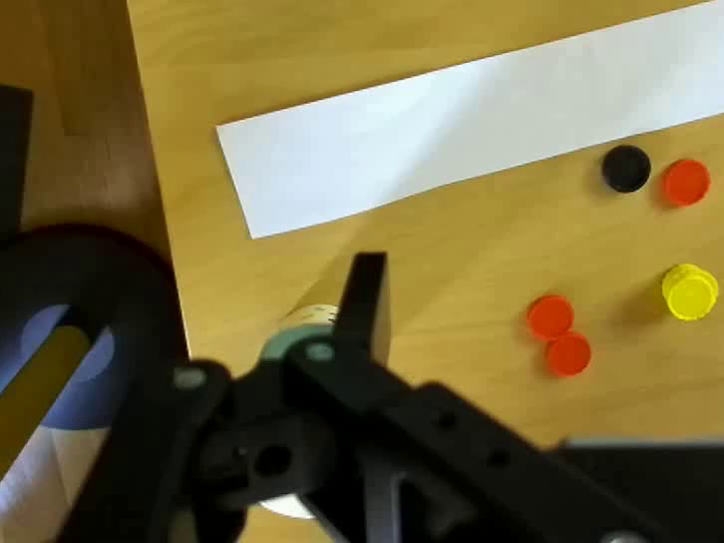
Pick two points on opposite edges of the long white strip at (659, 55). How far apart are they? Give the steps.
True size: about 7.4 cm
Endpoints: (649, 16), (677, 125)
Size in the image = sqrt((677 - 649)^2 + (125 - 16)^2) = 113 px
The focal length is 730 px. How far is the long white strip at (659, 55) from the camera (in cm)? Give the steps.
Distance = focal length * true size / size in the image = 730 * 7.4 / 113 = 47.8 cm
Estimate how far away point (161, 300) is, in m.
1.18
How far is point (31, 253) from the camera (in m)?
1.15
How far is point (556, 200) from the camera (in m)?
0.48
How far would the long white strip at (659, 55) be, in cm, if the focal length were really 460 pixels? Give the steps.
Distance = focal length * true size / size in the image = 460 * 7.4 / 113 = 30.1 cm
